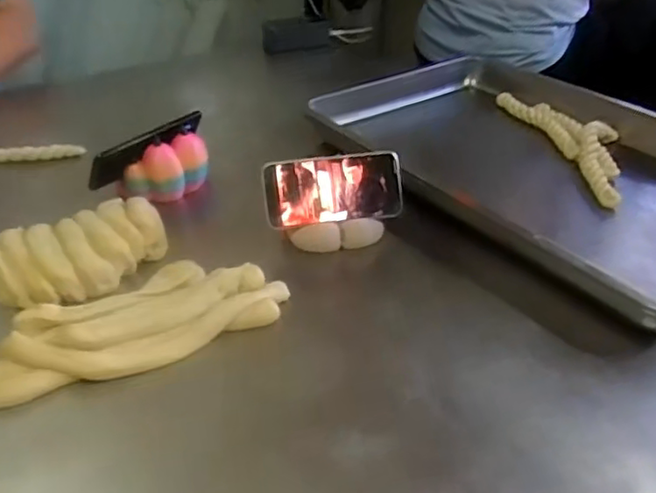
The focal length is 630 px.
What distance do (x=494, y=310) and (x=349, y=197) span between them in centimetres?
20.4

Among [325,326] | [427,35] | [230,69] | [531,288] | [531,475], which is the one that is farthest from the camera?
[427,35]

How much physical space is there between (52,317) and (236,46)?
1.414 m

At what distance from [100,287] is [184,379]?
0.521ft

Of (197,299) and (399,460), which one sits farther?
(197,299)

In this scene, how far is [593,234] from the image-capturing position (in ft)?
2.503

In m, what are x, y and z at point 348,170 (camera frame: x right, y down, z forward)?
(0.023, -0.086, 0.722)

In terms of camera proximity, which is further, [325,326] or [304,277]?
[304,277]

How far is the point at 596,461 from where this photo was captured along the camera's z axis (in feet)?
1.604

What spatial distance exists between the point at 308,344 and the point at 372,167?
0.794 ft

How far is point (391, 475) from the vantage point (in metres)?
0.470

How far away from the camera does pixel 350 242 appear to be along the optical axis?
71.1 centimetres

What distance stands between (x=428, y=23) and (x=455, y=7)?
0.090 metres

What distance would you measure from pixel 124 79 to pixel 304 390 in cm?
88.6

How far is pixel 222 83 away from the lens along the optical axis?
1276 millimetres

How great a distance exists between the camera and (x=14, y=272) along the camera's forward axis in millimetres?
621

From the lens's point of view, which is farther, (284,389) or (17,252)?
(17,252)

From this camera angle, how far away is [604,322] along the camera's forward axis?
635 mm

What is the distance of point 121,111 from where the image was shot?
3.989 feet

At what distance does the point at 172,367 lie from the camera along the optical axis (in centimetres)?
55.4

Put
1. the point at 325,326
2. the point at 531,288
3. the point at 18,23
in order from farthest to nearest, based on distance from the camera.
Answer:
the point at 18,23 > the point at 531,288 > the point at 325,326

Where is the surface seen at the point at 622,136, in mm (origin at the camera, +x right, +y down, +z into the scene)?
(440, -164, 953)

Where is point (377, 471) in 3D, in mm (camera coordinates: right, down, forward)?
(37, 168, 474)
